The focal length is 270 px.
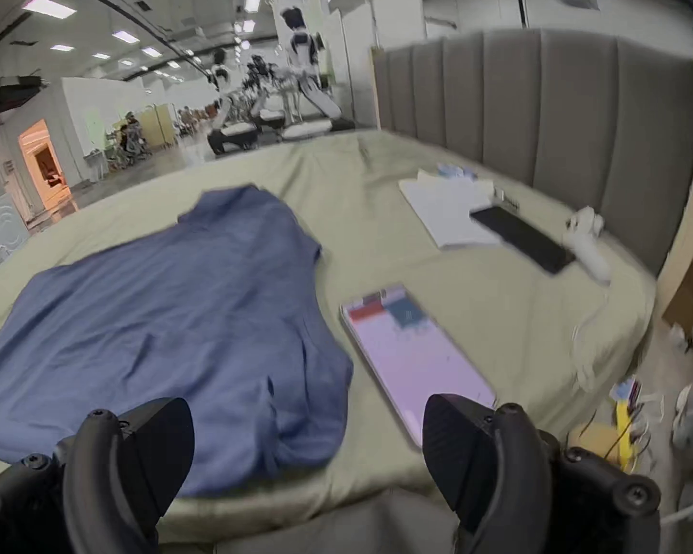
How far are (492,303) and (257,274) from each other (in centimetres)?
25.7

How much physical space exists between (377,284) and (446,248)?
112 millimetres

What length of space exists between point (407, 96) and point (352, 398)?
0.935m

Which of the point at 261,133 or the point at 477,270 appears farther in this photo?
the point at 261,133

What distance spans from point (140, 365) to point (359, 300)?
0.224m

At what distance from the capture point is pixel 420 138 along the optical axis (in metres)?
0.812

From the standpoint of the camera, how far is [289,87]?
3.112m

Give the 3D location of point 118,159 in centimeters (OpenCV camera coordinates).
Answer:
(-564.3, -308.5, 484.2)

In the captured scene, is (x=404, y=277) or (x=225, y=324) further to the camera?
(x=404, y=277)

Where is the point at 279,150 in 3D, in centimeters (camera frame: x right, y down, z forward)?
(-22.7, -45.3, 88.9)

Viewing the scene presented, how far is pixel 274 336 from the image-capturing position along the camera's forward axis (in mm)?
230

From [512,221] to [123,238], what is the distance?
74.0cm

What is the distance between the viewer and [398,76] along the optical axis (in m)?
0.780

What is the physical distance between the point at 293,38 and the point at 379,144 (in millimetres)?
1969

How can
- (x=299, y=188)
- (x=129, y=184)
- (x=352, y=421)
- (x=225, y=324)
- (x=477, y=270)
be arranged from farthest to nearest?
(x=129, y=184) > (x=299, y=188) > (x=477, y=270) > (x=225, y=324) > (x=352, y=421)

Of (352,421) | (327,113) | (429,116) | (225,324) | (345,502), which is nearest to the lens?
(345,502)

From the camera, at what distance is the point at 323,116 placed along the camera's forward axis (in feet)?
7.950

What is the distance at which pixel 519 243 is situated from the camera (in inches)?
12.97

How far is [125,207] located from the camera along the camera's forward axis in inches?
25.24

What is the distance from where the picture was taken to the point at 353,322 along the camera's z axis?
0.788 feet

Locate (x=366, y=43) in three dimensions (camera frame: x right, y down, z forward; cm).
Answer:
(38.7, -294.9, 265.5)

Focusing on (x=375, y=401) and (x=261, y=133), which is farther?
(x=261, y=133)

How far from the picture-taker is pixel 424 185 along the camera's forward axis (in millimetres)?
489
